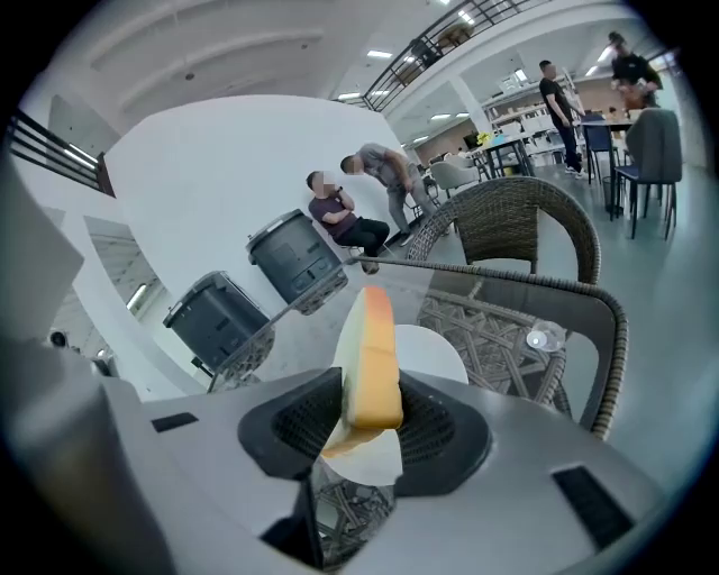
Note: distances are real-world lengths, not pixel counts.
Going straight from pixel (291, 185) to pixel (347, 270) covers six feet.
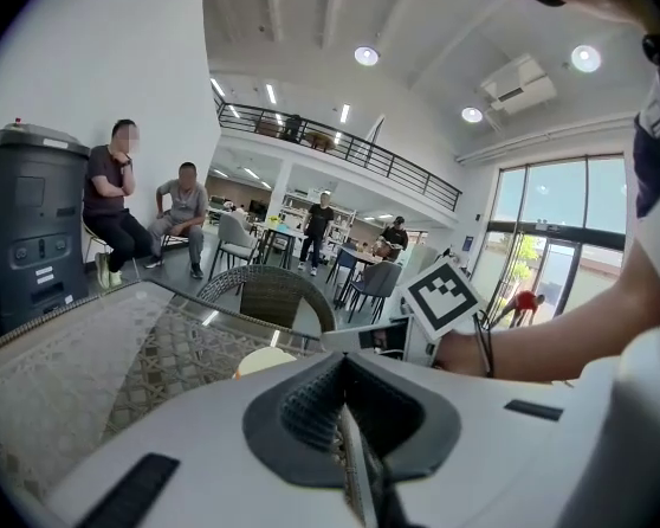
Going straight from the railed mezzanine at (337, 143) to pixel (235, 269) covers seventeen feet.
